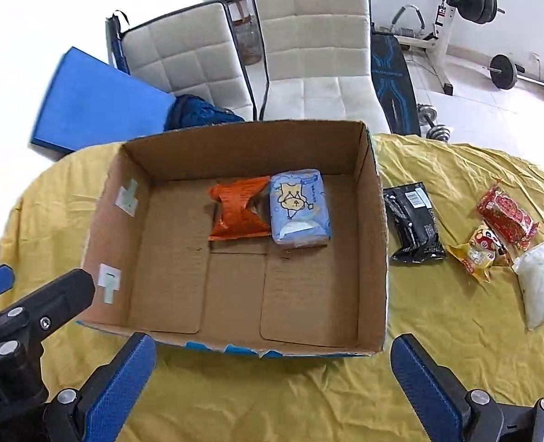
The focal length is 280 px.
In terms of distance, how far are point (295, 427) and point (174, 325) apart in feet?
0.635

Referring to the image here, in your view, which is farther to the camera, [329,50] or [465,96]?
[465,96]

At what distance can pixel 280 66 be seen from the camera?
91.7 cm

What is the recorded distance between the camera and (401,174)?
0.377m

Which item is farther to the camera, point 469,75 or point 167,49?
point 469,75

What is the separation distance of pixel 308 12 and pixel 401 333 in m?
0.931

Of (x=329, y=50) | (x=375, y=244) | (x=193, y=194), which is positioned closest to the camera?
(x=375, y=244)

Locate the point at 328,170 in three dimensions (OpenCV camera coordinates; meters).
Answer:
(0.076, -0.069, 0.372)

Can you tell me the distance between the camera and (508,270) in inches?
11.22

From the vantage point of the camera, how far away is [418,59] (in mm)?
1595

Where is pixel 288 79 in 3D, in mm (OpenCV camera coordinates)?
(62, -527, 957)

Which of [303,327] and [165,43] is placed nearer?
[303,327]

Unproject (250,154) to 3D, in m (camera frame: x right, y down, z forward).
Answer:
(-0.028, -0.087, 0.360)

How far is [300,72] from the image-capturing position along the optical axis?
934 mm

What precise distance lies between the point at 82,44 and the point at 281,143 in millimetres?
716

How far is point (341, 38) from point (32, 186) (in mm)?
994

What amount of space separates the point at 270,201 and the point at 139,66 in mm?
766

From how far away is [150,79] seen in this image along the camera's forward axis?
0.799m

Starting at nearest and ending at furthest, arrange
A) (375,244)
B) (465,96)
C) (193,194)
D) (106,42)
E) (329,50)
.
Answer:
(375,244) → (193,194) → (106,42) → (329,50) → (465,96)

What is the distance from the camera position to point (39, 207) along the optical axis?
1.443 feet

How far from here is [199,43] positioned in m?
0.722

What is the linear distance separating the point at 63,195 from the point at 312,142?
1.586 feet

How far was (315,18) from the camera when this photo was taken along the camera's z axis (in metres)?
0.752
